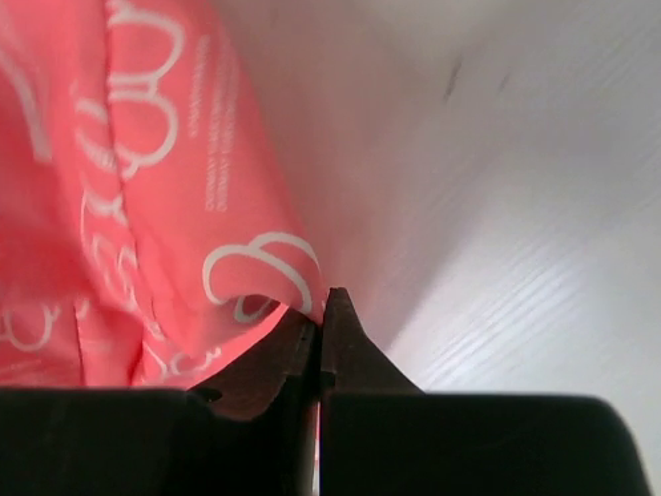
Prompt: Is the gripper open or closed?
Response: The gripper appears closed, with its two dark fingertips meeting.

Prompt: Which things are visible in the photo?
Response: Pinkish-red printed flexible material, black gripper fingers, and a pale surface

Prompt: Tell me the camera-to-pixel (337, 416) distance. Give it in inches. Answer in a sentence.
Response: The camera is 1.3 in from pixel (337, 416).

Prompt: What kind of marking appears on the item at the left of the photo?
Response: It bears white curved outlines, along with lines of small pale lettering.

